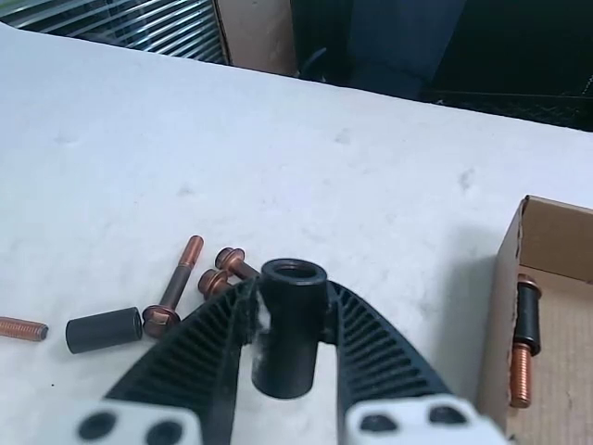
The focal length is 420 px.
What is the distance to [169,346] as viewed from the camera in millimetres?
100

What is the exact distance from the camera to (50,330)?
229 millimetres

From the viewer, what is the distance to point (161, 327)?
220 mm

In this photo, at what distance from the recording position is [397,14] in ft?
1.62

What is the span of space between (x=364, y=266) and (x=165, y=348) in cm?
18.0

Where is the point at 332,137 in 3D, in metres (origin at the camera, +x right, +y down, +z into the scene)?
(0.025, -0.078, 0.380)

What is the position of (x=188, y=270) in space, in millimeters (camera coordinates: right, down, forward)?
(-70, 29, 253)

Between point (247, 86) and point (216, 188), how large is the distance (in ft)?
0.59

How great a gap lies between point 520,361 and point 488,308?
45mm

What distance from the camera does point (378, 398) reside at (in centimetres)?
8.6

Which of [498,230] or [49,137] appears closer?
[498,230]

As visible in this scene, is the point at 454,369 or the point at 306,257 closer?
the point at 454,369

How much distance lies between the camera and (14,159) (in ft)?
1.15

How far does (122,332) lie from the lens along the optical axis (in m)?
0.21

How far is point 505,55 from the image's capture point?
62.8cm

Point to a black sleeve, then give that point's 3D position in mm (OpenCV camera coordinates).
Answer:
[292, 325], at (-4, 31, 125)

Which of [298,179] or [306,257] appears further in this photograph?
[298,179]

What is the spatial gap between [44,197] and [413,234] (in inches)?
10.67
